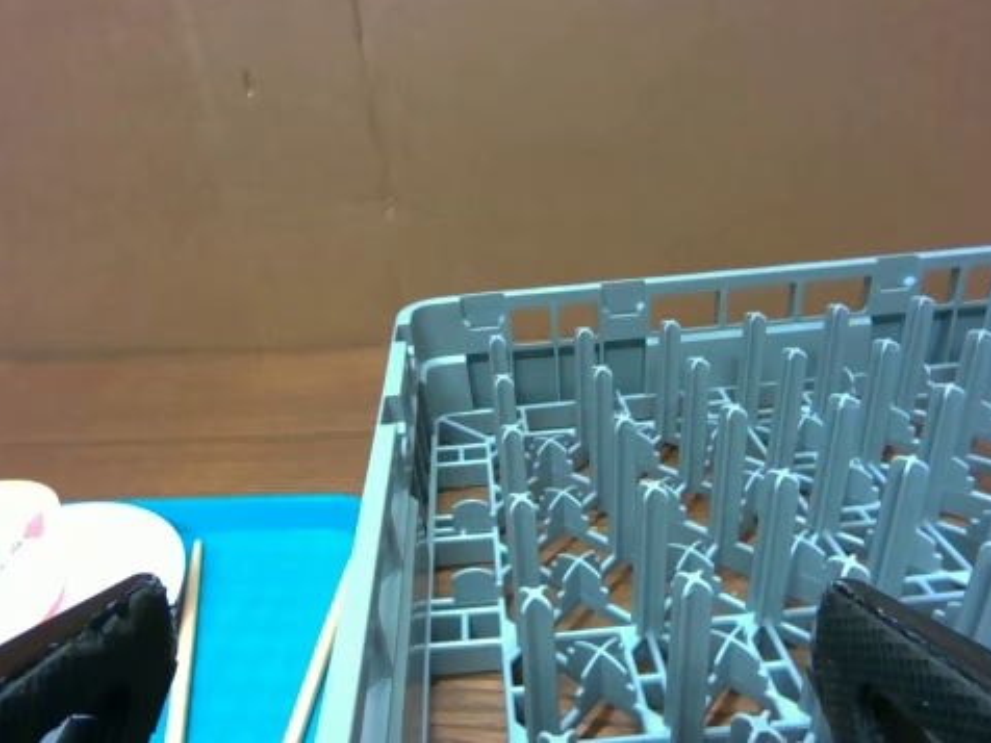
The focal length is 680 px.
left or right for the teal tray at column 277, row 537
Left.
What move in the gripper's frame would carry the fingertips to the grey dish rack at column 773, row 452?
16.0 cm right, 13.6 cm down and 26.2 cm forward.
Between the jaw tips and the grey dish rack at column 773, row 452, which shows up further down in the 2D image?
The jaw tips.
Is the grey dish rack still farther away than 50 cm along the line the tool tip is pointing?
No.
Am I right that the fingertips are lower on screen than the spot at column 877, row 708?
No.
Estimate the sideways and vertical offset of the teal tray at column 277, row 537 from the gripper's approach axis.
12.8 cm left and 18.7 cm down.
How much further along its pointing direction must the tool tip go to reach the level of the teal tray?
24.7 cm.
